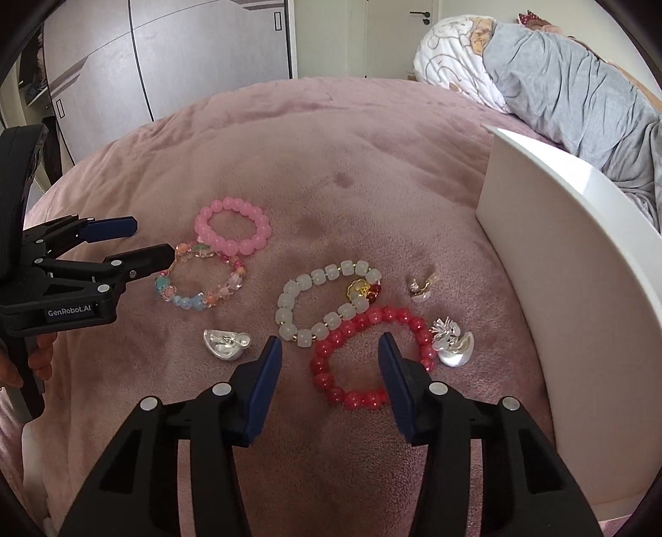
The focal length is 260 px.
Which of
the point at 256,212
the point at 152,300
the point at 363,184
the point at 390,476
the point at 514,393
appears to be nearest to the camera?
the point at 390,476

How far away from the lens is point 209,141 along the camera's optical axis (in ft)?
0.970

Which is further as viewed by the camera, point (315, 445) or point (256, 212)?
point (256, 212)

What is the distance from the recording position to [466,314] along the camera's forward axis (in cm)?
15.2

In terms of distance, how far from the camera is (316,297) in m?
0.163

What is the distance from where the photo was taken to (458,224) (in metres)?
0.212

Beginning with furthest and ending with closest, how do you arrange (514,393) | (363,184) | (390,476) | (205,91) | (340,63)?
(340,63) > (205,91) > (363,184) > (514,393) > (390,476)

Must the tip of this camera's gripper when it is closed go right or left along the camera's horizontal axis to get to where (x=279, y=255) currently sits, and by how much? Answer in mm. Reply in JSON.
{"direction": "left", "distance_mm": 38}

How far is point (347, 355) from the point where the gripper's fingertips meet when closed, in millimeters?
15

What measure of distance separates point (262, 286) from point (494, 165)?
0.219m

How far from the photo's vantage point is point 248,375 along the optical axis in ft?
0.280

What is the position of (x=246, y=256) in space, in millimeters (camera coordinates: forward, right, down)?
(183, -63, -14)

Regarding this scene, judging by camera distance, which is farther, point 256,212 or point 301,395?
point 256,212

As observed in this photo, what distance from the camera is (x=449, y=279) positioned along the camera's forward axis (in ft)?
0.556

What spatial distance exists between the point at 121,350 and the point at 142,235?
0.384 feet

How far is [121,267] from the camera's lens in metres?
0.112

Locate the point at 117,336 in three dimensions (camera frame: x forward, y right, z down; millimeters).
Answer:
(134, -156, 45)

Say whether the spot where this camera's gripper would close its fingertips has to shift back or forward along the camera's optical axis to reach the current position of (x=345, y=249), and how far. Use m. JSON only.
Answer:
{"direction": "forward", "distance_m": 0.057}

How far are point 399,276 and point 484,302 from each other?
66 mm

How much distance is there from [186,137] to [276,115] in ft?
0.499

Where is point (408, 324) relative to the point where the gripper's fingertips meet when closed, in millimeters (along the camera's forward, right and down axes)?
(19, 47, -7)

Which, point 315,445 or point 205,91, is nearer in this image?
point 315,445

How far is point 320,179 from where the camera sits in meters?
0.240

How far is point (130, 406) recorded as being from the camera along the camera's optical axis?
0.105 m

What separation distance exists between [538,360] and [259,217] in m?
0.244

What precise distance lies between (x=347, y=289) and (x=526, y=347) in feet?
0.440

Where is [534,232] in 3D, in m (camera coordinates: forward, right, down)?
(0.132, 0.140, -0.029)
